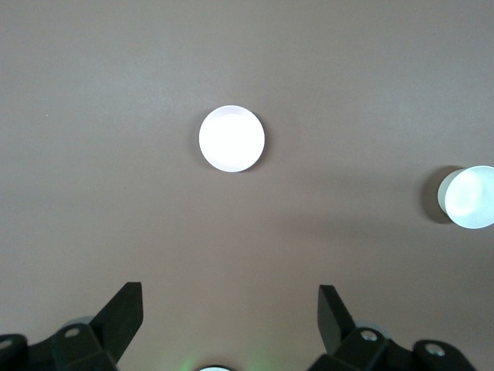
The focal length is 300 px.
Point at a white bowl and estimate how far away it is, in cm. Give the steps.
Pixel: (467, 196)
Edges: (465, 168), (465, 227)
Apparent size = 227 - 168 = 59 px
True size ≈ 11.1 cm
Distance from the camera = focal length * true size / apparent size = 300 * 11.1 / 59 = 56.4 cm
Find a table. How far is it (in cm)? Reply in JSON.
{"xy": [92, 116], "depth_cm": 58.8}
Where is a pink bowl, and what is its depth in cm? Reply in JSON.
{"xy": [231, 138], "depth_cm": 58.6}
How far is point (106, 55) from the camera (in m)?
0.565
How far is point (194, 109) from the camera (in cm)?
58.0
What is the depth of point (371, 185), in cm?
59.3
